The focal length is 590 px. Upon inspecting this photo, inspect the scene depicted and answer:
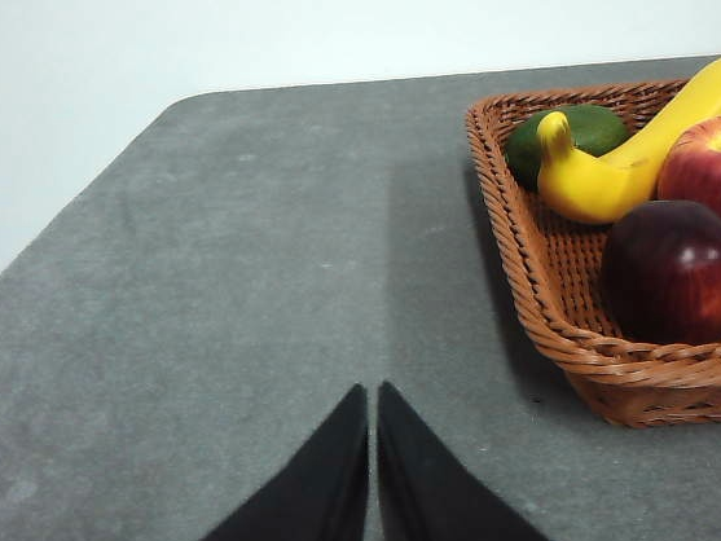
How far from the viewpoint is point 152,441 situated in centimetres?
27.3

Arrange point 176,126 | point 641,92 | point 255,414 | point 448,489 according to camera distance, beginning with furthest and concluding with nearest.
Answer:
1. point 176,126
2. point 641,92
3. point 255,414
4. point 448,489

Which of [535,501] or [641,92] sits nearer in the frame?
[535,501]

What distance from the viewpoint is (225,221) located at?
1.458ft

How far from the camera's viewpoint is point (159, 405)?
292 millimetres

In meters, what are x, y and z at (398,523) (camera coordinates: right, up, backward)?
(0.006, -0.041, -0.096)

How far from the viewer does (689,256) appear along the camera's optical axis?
0.246 meters

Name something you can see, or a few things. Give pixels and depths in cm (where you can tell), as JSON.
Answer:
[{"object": "plum", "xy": [675, 272], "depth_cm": 24.8}, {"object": "yellow banana", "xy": [636, 141], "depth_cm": 36.5}, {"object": "brown wicker basket", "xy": [558, 337], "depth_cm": 21.3}, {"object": "green fruit", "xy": [571, 136]}]

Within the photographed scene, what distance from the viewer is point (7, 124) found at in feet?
2.463

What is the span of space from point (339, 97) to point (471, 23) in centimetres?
17.4

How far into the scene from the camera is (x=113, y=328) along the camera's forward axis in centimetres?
34.7

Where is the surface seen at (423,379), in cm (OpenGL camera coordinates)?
(3.1, -5.4, -28.9)

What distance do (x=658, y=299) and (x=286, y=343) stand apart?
18.4 centimetres

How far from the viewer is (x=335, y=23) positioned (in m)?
0.676

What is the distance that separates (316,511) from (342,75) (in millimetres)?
686

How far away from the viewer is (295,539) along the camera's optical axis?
0.237 ft

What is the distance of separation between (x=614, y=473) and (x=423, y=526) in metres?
0.193

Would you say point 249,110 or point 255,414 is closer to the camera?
point 255,414
